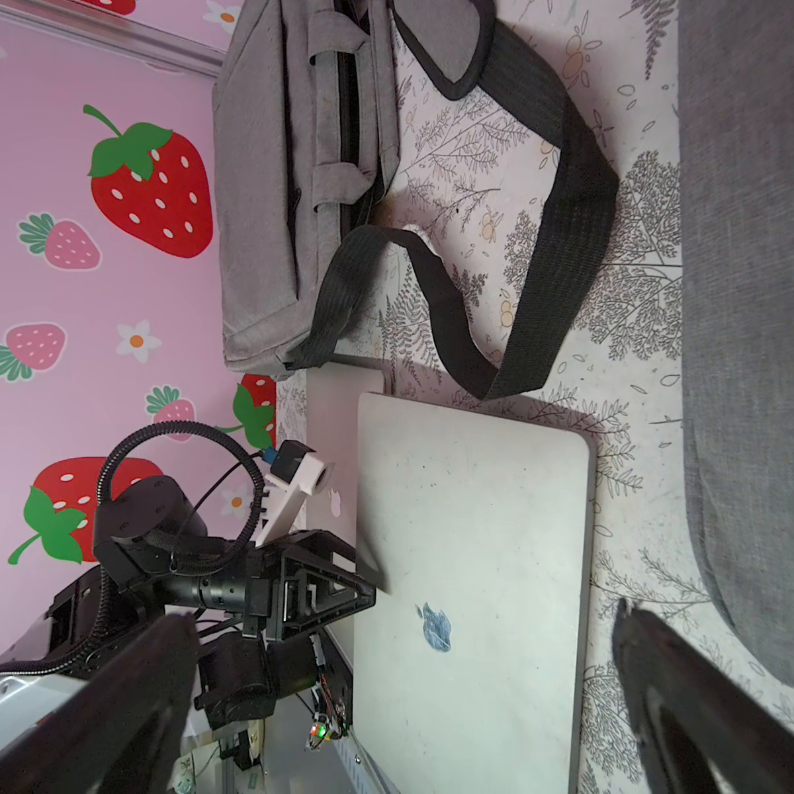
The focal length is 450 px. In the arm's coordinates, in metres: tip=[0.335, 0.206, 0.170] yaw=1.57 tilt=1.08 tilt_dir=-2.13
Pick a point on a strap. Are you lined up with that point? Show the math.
Strap: at (519, 81)
Spot straight below the gripper: (714, 542)
Error right in the image ≈ -0.105 m
Error up in the image ≈ 0.227 m
Image right, in the arm's axes = (cos(yaw), sin(yaw)) = (cos(1.57), sin(1.57)) = (0.001, 1.000)
Image up, in the arm's axes = (-sin(yaw), cos(yaw)) = (-1.000, 0.001)
Move = error right × image right + error up × image up = -0.105 × (0.001, 1.000) + 0.227 × (-1.000, 0.001) = (-0.227, -0.105) m
New position = tip + move = (0.335, 0.206) + (-0.227, -0.105) = (0.108, 0.101) m
Distance to move = √((-0.227)² + (-0.105)²) = 0.250 m
Lined up (within 0.02 m)? 0.250 ≥ 0.02, so no
